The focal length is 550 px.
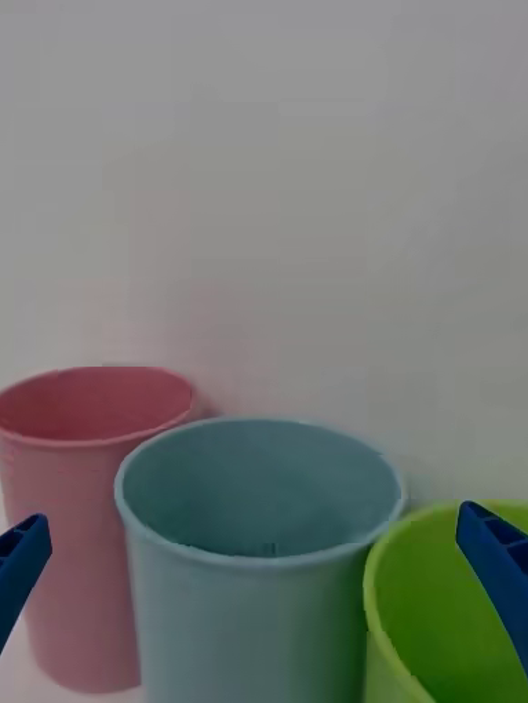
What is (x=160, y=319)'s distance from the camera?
1.611 ft

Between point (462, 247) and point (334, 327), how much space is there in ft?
0.33

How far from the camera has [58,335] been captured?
62.2 cm

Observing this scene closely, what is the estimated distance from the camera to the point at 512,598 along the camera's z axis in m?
0.11

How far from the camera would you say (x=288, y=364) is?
40.5cm

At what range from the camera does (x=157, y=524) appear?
0.35 meters

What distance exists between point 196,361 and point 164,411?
0.05m

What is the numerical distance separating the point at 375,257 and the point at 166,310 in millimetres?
213

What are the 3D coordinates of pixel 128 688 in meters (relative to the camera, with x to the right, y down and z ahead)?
(-0.108, 0.270, 0.417)

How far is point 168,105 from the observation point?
1.411 ft

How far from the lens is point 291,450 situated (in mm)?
384

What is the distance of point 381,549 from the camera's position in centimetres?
24.9

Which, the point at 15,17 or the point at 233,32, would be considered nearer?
the point at 233,32

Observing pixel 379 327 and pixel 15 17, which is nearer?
pixel 379 327

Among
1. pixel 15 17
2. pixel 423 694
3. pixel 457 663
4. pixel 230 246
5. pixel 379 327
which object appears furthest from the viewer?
pixel 15 17

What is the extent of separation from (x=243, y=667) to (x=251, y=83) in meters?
0.36

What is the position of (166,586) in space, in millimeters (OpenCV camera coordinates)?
(-48, 114, 258)

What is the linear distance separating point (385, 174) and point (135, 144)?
0.24 meters

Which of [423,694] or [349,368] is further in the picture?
[349,368]

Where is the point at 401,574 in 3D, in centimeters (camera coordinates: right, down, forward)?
(6.8, 11.1, 26.6)

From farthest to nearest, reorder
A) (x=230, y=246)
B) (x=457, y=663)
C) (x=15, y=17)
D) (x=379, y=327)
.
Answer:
(x=15, y=17) > (x=230, y=246) > (x=379, y=327) > (x=457, y=663)

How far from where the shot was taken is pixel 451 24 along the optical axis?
287 mm

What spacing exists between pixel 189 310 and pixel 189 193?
0.10m
